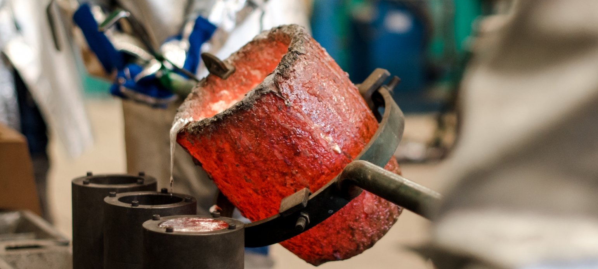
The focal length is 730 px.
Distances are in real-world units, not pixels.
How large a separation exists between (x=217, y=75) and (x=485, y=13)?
24.3 feet

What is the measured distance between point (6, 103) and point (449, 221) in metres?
2.39

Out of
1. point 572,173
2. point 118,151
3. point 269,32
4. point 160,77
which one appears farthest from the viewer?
point 118,151

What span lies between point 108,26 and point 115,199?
18.6 inches

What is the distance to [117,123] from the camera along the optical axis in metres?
6.73

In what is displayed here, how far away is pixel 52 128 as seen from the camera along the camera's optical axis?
2656 mm

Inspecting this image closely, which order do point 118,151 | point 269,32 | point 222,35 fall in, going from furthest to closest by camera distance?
point 118,151 > point 222,35 > point 269,32

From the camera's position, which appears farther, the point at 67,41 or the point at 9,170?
the point at 67,41

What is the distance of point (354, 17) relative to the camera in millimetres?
7110

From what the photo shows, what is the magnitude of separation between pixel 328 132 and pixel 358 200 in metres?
0.09

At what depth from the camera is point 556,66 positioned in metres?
0.42

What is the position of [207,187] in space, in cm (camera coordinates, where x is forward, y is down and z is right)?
(174, 13, -22)

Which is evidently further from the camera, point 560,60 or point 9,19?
point 9,19

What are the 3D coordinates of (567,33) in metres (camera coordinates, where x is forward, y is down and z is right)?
(0.41, -0.06, 0.15)

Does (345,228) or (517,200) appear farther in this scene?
(345,228)

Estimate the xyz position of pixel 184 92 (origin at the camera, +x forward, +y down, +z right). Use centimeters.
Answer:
(124, -7, -19)

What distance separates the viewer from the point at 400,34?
23.0 ft

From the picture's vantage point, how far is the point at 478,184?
16.8 inches

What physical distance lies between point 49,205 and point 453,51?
4841 mm

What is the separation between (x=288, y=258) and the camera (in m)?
3.34

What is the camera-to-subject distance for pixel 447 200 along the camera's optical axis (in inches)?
17.1

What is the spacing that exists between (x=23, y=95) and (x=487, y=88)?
2457mm

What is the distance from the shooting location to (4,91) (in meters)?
2.53
